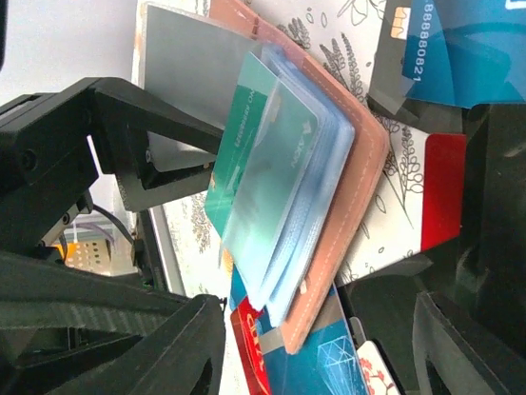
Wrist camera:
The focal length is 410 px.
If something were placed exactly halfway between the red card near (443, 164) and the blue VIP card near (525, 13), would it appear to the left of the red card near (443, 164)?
no
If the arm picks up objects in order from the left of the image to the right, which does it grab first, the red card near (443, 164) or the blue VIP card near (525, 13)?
the red card
